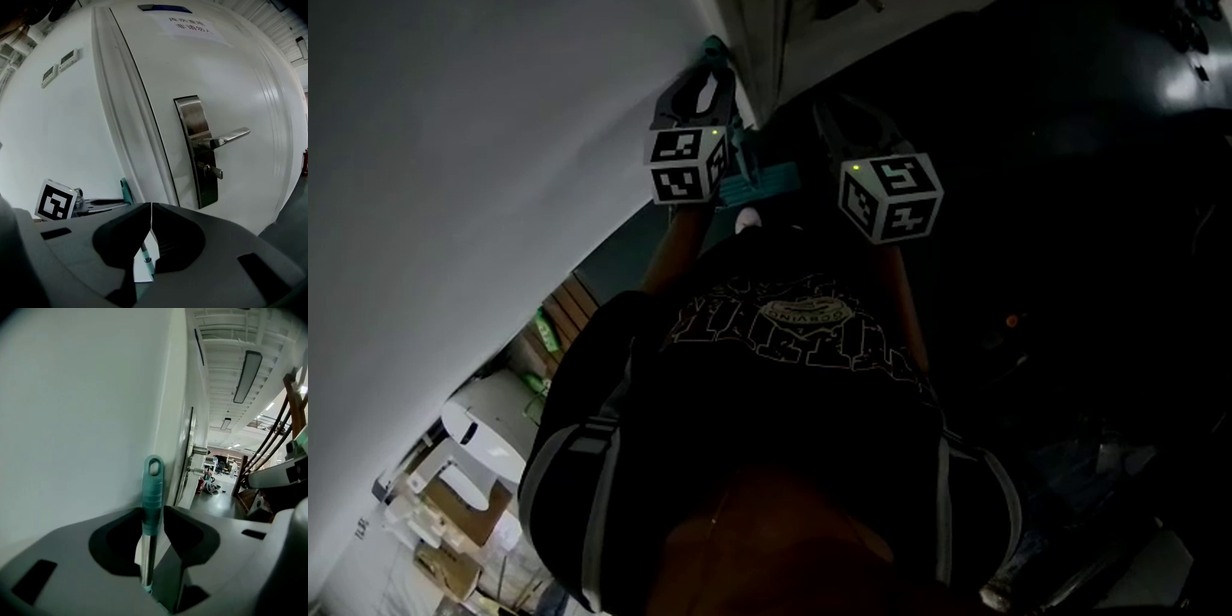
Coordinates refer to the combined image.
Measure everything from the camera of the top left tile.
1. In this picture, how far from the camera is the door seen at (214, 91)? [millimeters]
Depth: 209 millimeters.
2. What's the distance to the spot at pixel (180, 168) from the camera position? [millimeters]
Close to 234 millimeters.
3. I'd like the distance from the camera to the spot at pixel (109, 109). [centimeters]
Looks like 18.4 centimeters.
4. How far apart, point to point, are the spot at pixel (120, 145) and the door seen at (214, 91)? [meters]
About 0.304 meters apart.
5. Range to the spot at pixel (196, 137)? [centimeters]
21.5 centimeters.
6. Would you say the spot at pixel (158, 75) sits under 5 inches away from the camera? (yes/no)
no
